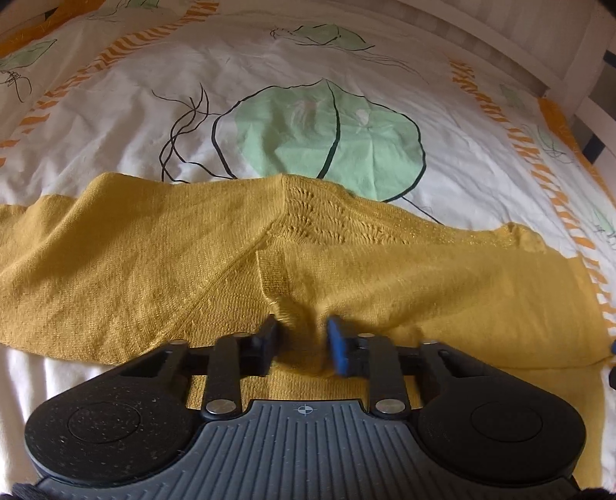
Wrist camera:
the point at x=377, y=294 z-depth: 165 millimeters
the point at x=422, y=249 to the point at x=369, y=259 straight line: 45 millimeters
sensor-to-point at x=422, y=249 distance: 193 millimeters
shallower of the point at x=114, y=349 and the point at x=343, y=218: The point at x=114, y=349
